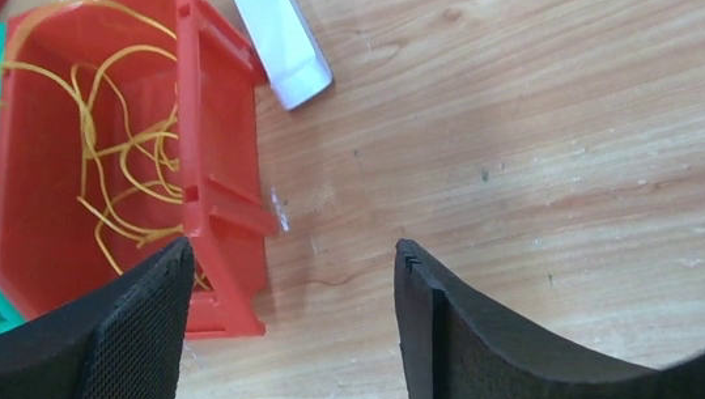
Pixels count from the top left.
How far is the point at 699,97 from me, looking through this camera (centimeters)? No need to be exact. about 25 cm
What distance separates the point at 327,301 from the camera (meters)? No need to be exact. about 0.28 m
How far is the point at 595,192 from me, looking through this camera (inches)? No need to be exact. about 10 in
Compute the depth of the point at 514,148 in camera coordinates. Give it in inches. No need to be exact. about 11 in
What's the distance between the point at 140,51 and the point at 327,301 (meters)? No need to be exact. about 0.18 m
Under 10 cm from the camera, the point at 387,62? no
